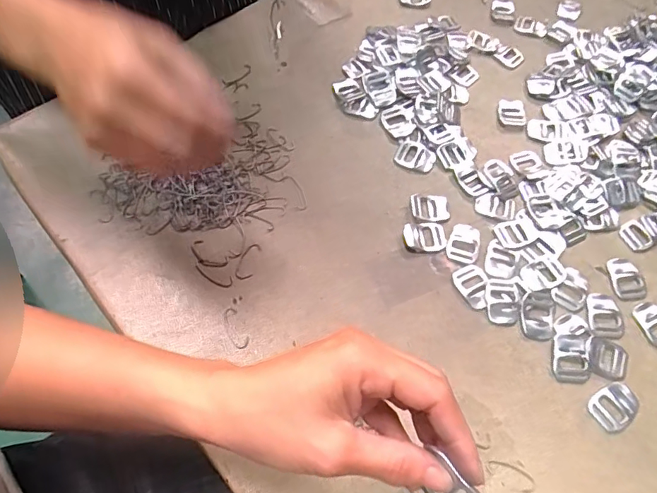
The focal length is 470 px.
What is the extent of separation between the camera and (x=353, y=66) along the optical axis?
1.766ft

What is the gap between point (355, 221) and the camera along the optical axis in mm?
440

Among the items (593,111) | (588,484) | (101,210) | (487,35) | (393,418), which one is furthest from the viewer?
(487,35)

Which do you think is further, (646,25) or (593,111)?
(646,25)

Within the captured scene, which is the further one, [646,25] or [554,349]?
[646,25]

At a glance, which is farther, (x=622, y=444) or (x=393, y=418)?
(x=622, y=444)

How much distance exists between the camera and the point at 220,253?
1.362ft

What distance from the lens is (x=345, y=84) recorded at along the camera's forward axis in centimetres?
52.2

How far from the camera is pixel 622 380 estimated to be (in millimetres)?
377

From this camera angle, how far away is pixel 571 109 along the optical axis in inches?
20.44

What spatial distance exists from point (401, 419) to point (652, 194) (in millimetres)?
385

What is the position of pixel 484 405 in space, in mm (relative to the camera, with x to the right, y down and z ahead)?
(122, 124, 364)

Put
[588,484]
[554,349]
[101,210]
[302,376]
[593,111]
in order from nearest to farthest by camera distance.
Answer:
[302,376] → [588,484] → [554,349] → [101,210] → [593,111]

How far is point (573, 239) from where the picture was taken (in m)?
0.438

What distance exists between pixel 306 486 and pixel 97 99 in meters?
0.282

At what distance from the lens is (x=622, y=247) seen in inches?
17.26

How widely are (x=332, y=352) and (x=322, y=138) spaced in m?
0.314

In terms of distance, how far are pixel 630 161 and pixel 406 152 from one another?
23.3cm

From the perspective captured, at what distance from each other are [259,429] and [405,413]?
83mm

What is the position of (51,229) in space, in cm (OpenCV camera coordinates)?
(-25.1, -1.5, 42.4)

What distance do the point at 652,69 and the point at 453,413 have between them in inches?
21.24

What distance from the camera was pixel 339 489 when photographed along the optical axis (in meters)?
0.331

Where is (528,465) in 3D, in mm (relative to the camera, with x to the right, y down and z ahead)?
(148, 162, 347)
